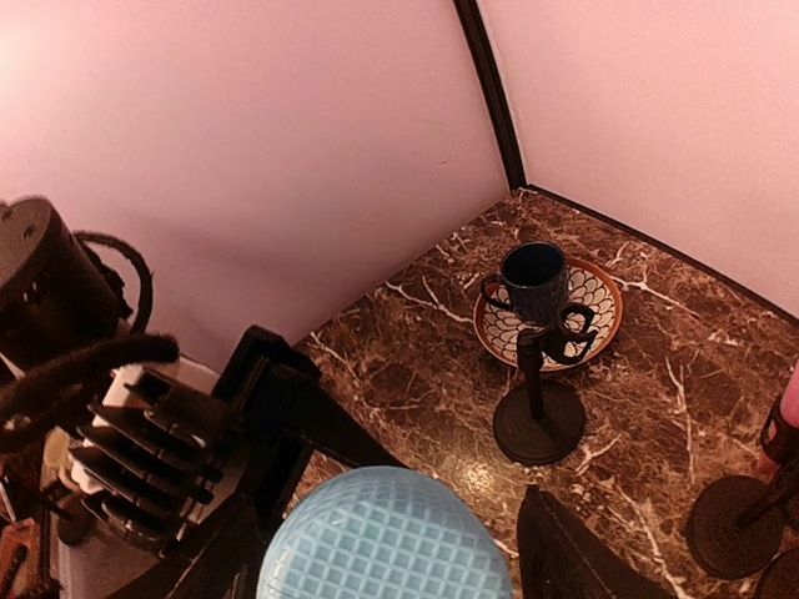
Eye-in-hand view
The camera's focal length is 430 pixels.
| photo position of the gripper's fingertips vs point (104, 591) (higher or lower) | higher |
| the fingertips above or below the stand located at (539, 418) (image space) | below |
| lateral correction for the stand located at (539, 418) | right |
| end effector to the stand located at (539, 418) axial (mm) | 295 |
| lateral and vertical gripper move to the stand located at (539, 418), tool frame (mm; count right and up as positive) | [173, -234] |
